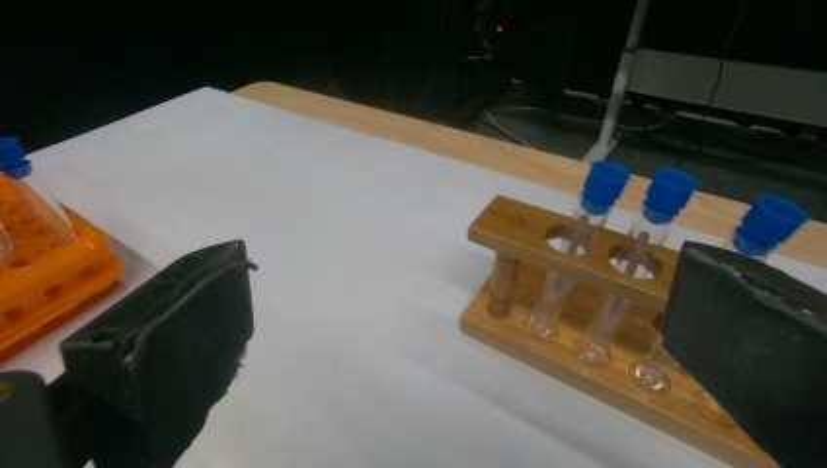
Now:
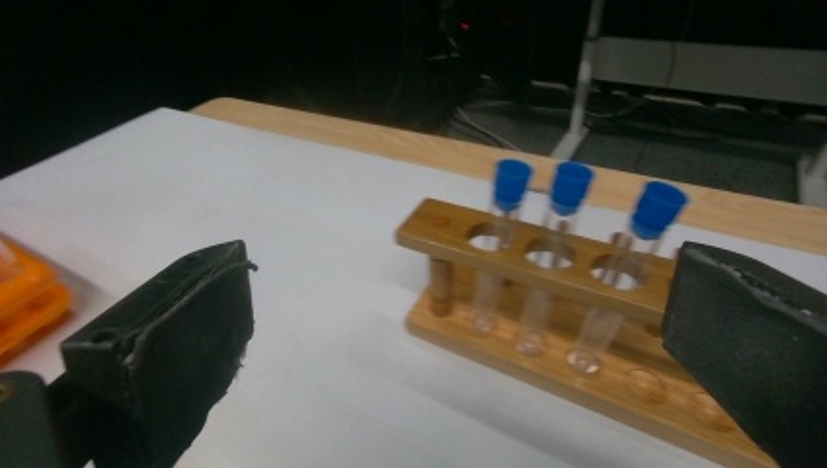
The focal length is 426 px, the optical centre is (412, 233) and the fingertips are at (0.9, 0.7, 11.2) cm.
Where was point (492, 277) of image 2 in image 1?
[564, 282]
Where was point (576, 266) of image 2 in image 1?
[661, 276]
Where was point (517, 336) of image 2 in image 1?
[579, 344]
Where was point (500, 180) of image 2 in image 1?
[591, 182]
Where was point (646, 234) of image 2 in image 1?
[750, 250]
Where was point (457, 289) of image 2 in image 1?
[516, 291]
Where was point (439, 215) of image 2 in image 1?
[514, 214]
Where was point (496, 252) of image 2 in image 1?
[576, 256]
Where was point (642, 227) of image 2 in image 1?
[746, 241]
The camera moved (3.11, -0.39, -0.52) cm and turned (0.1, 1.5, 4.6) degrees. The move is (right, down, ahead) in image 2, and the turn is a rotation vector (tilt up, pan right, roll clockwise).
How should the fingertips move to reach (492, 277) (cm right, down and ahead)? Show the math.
In image 1: (564, 282)
Lens distortion: small
Corrected for the turn = (564, 282) rotated by (-0.1, -1.5, -4.6) degrees = (555, 271)
Parallax in x = 555 - 492 = 63 px
Pixels from centre = 555 - 412 = 143 px
Depth = (focal length * move right - pixels from centre * move ahead) / parallax = (426 * 3.11 - 143 * (-0.52)) / 63 = (1324.86 - (-74.36)) / 63 = 1399.22 / 63 = 22.2 cm
Right of the camera = (x - centre x) * depth / focal length = (492 - 412) * 22.2 / 426 = 4.2 cm
Down from the camera = (y - centre y) * depth / focal length = (277 - 233) * 22.2 / 426 = 2.3 cm
Offset = (right, down, depth) - fingertips = (4.2, 2.3, 22.2) - (0.9, 0.7, 11.2) = (3.3, 1.6, 11.0) cm
Is that point where the fingertips would close? no
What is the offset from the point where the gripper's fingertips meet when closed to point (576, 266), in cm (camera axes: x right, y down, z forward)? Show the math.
In image 1: (661, 276)
Lens distortion: small
Corrected for the turn = (661, 276) rotated by (-0.1, -1.5, -4.6) degrees = (649, 257)
Parallax in x = 649 - 576 = 73 px
Pixels from centre = 649 - 412 = 237 px
Depth = (focal length * move right - pixels from centre * move ahead) / parallax = (426 * 3.11 - 237 * (-0.52)) / 73 = (1324.86 - (-123.24)) / 73 = 1448.1 / 73 = 19.8 cm
Right of the camera = (x - centre x) * depth / focal length = (576 - 412) * 19.8 / 426 = 7.6 cm
Down from the camera = (y - centre y) * depth / focal length = (266 - 233) * 19.8 / 426 = 1.5 cm
Offset = (right, down, depth) - fingertips = (7.6, 1.5, 19.8) - (0.9, 0.7, 11.2) = (6.7, 0.8, 8.6) cm
Is that point where the fingertips would close? no
